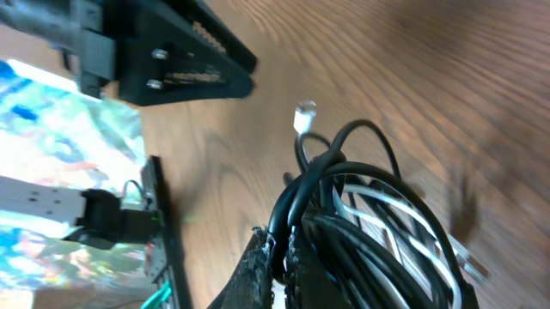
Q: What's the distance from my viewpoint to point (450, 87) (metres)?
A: roughly 0.251 metres
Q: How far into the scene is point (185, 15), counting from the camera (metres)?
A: roughly 0.199 metres
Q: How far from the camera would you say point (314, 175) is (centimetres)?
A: roughly 10.4 centimetres
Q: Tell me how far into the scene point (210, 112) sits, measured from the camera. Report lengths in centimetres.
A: roughly 56.4 centimetres
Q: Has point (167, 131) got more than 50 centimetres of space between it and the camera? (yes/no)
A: yes
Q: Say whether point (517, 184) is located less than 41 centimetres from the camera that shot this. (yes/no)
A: yes
